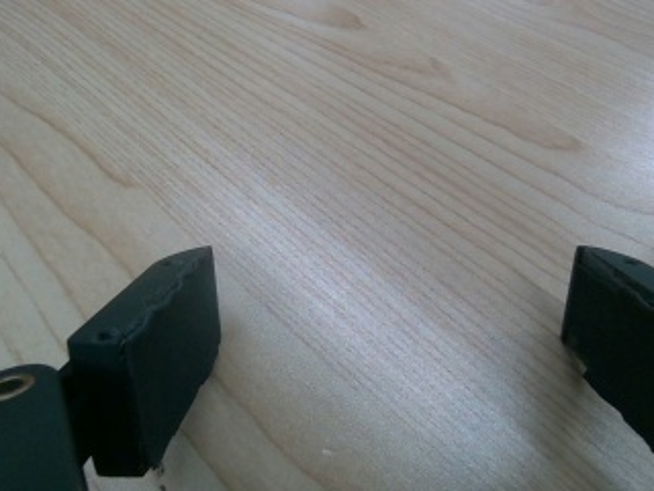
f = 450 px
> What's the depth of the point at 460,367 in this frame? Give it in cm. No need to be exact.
10 cm
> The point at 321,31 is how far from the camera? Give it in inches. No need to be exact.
6 in
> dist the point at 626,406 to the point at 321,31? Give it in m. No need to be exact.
0.14 m
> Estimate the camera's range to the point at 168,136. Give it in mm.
134 mm
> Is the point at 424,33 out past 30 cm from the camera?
no
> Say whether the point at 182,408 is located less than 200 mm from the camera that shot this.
yes
